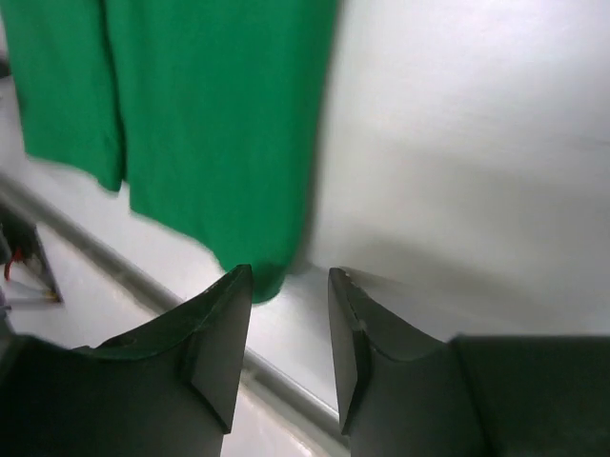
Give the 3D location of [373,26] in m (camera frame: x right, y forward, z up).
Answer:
(0.019, 0.102, 0.057)

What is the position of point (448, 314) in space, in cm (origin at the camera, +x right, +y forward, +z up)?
(4.8, 12.6, -2.7)

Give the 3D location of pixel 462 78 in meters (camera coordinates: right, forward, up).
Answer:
(0.040, 0.094, 0.040)

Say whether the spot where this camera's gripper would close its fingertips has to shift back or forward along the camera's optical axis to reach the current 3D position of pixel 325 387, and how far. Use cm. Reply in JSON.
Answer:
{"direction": "forward", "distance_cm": 3.9}

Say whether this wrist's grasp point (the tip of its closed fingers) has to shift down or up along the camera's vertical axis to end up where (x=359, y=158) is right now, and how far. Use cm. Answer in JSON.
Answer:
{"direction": "up", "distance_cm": 4.1}

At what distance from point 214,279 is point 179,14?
13.0cm

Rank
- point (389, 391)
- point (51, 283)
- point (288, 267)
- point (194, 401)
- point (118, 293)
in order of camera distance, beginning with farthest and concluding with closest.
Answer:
1. point (51, 283)
2. point (118, 293)
3. point (288, 267)
4. point (194, 401)
5. point (389, 391)

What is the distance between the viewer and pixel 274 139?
135 mm

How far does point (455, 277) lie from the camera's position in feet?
0.389

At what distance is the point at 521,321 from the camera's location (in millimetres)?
111

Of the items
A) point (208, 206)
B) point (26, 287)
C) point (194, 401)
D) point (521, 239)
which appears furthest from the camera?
point (26, 287)

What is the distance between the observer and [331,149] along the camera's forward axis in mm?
127

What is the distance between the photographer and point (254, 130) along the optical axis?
5.51 inches

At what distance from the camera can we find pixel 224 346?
101 millimetres

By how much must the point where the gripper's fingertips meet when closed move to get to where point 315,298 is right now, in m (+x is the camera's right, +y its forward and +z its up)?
(0.011, 0.015, -0.012)

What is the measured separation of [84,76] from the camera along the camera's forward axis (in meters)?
0.199

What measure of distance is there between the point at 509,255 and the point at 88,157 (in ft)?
0.776

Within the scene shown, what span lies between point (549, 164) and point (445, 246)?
3.7 centimetres

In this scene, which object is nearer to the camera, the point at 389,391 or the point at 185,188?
the point at 389,391

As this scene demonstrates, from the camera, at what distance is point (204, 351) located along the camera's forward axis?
3.19 inches

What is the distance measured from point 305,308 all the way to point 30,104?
0.779ft

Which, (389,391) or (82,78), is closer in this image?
(389,391)

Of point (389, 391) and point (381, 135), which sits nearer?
point (389, 391)

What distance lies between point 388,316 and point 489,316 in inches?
1.72

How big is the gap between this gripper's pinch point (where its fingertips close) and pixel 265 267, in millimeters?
18

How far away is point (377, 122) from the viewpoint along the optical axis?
113mm

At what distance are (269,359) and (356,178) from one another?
0.421ft
